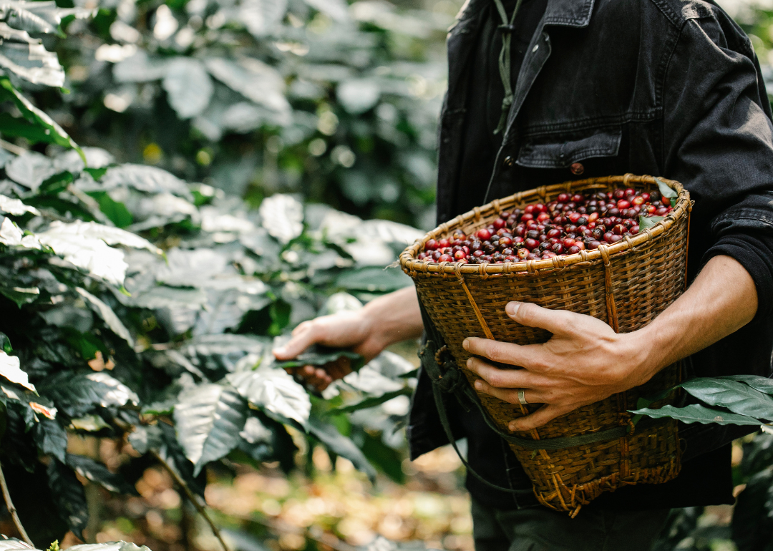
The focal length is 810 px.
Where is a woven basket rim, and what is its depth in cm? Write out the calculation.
Location: (555, 261)
Opposite edges: (399, 259), (689, 201)
Apparent size = sqrt((689 - 399)**2 + (259 - 201)**2) = 296 px
True size ~ 29.0 cm
Distance = focal length * true size / apparent size = 810 * 29.0 / 296 = 79.4 cm
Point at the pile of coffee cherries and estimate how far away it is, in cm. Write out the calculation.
Location: (552, 227)
Opposite edges: (418, 257), (668, 202)
Apparent size = sqrt((668 - 418)**2 + (257 - 202)**2) = 256 px
True size ~ 27.2 cm
Distance = focal length * true size / apparent size = 810 * 27.2 / 256 = 86.1 cm
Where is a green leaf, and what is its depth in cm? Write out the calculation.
Location: (698, 414)
Opposite edges: (628, 409), (763, 422)
Apparent size = sqrt((763 - 628)**2 + (422 - 409)**2) = 136 px
True size ~ 12.9 cm
Distance = focal length * true size / apparent size = 810 * 12.9 / 136 = 76.8 cm
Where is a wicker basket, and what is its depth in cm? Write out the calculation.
Location: (577, 290)
Opposite edges: (523, 192), (616, 486)
Apparent size = sqrt((616 - 523)**2 + (486 - 192)**2) = 308 px
True size ~ 31.5 cm
Distance = focal length * true size / apparent size = 810 * 31.5 / 308 = 82.8 cm
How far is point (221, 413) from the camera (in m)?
0.945
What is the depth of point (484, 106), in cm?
105.7
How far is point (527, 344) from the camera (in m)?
0.814
